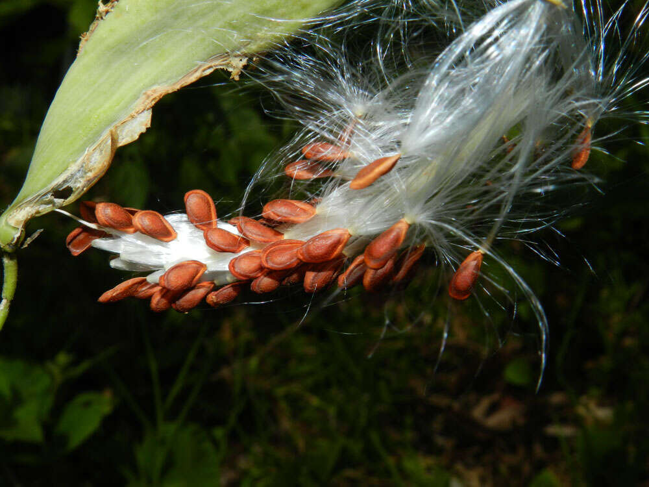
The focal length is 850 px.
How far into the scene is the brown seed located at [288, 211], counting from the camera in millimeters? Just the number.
121

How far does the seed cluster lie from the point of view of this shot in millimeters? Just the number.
121

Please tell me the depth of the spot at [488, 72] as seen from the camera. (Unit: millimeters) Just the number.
117

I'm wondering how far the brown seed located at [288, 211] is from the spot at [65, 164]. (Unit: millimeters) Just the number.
31

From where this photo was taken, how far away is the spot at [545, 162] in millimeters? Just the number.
125

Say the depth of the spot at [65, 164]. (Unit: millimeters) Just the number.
116

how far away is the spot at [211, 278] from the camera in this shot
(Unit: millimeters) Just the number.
125

